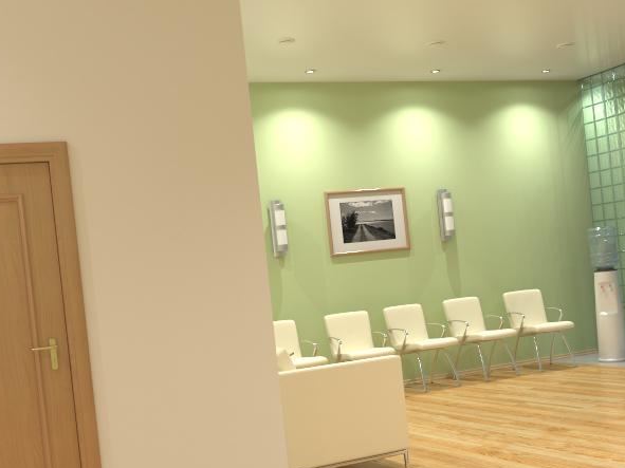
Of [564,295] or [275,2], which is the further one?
[564,295]

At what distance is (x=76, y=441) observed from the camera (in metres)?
4.67

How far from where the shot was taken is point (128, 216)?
4879 mm

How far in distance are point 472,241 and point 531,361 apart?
5.31 ft

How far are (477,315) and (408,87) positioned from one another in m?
2.67

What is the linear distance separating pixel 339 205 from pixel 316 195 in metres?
0.29

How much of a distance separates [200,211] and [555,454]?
2.83 m

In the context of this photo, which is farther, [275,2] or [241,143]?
[275,2]

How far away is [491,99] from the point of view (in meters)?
11.1

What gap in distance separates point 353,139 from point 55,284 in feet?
19.5

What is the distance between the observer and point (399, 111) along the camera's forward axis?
414 inches

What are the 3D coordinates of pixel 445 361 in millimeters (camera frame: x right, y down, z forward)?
(1499, 1441, 10515)

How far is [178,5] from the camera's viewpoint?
5.10 m

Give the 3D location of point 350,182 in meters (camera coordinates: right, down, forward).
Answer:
(0.41, -0.56, 10.17)

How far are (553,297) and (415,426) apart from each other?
14.1ft

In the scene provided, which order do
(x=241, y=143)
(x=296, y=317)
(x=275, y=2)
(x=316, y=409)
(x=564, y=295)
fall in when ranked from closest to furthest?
1. (x=241, y=143)
2. (x=316, y=409)
3. (x=275, y=2)
4. (x=296, y=317)
5. (x=564, y=295)

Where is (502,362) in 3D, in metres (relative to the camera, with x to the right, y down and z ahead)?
(2.21, 1.50, 10.86)

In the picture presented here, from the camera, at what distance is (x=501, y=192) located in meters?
11.0

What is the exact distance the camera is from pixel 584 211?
11.6 m

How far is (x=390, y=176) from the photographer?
409 inches

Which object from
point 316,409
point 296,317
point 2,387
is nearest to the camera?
point 2,387

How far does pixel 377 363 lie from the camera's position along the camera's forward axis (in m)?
5.93
